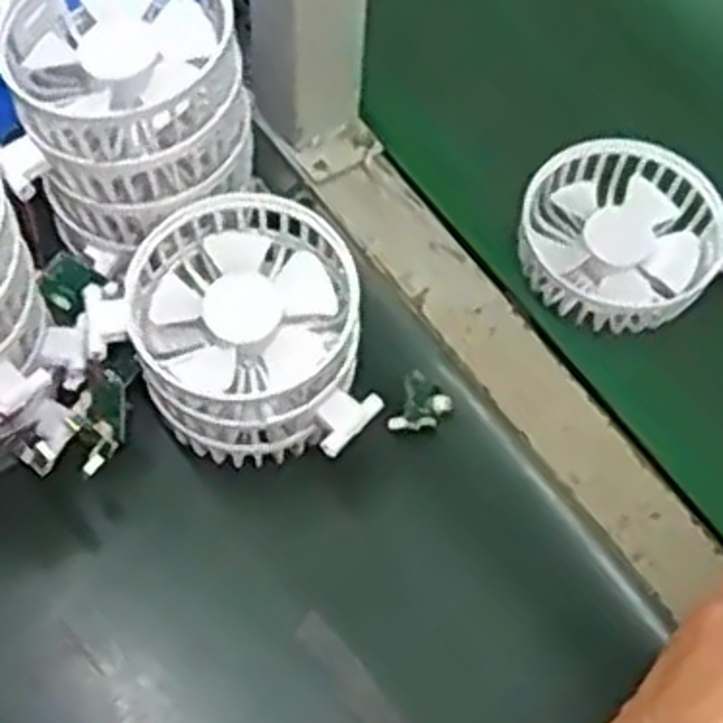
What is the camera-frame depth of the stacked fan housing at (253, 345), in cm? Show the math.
Edge pixels: (87, 329), (360, 329)
Actual size across the line of sight ≈ 11.5 cm
Size in pixels = 360 - 87 = 273 px
Focal length ≈ 1140 px
Depth = focal length * actual size / size in pixels = 1140 * 11.5 / 273 = 48.0 cm
